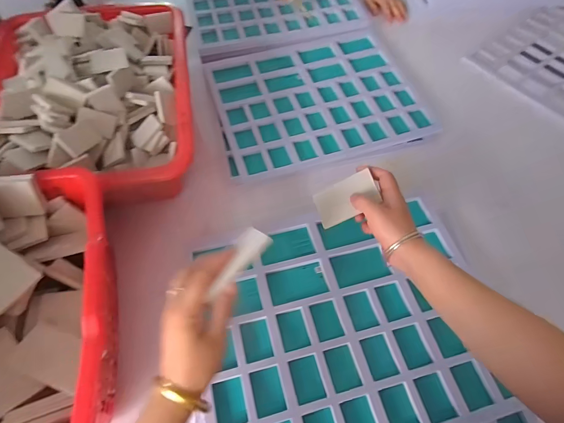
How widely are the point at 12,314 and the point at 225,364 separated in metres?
0.266

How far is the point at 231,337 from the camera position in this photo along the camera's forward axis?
47.7cm

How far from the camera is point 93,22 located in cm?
65.1

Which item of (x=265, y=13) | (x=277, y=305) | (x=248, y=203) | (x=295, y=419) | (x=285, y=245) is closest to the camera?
(x=295, y=419)

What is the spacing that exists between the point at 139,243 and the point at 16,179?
20.3 centimetres

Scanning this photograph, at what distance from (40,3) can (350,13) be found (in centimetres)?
79.1

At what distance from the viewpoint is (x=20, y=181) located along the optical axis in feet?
1.428

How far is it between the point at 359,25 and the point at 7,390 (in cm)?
94.0

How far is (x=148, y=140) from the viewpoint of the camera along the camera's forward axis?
56.0 centimetres

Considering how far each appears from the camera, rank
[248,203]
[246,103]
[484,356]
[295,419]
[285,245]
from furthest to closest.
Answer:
[246,103], [248,203], [285,245], [295,419], [484,356]

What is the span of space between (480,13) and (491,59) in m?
0.269

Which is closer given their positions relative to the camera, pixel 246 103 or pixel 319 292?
pixel 319 292

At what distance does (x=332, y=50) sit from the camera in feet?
2.641

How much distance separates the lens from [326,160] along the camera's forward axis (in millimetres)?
658

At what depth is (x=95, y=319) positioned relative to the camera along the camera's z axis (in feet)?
1.171

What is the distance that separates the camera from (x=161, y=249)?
0.591m

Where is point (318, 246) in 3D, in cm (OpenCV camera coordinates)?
(5.8, 5.7, 55.0)

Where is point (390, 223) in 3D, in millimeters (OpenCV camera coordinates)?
(130, 14, 406)

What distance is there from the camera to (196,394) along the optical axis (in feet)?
1.024

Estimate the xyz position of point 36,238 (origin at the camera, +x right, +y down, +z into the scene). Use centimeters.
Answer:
(-32.7, 3.6, 45.5)

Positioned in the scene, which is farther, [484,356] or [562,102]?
[562,102]

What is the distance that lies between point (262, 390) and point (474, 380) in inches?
11.10

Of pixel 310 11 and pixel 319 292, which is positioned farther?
pixel 310 11
